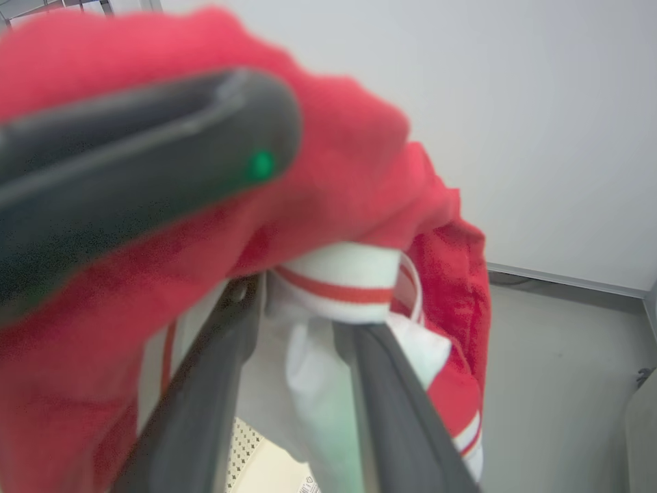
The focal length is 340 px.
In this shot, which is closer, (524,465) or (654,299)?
(524,465)

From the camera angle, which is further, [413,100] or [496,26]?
[413,100]

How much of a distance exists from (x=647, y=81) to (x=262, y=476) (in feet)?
2.517

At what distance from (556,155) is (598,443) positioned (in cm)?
43.9

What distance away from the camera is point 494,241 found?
672 millimetres

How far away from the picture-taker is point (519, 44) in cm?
47.0

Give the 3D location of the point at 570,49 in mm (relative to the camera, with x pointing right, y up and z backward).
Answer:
(321, 261, -452)

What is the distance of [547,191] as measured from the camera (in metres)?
0.579

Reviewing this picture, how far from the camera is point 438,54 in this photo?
20.24 inches

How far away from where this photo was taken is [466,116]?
55.5 centimetres

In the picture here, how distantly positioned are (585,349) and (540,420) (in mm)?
179

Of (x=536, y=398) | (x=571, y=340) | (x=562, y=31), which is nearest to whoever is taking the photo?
(x=562, y=31)

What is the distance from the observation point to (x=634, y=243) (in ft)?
1.888

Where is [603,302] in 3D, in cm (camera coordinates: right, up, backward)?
(55.2, -11.2, -70.2)

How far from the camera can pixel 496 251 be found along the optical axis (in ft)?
2.248

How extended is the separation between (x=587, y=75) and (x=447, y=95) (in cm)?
18.0

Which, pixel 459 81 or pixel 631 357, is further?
pixel 631 357

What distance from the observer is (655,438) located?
0.352 metres

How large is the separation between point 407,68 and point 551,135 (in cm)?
24.3

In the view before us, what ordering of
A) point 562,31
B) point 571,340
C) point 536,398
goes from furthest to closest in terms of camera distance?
point 571,340
point 536,398
point 562,31

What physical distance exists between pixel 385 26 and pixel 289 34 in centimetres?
17.2

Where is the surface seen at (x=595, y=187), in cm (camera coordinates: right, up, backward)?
(41.8, 9.2, -54.6)

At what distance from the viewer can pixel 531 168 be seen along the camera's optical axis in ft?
1.853
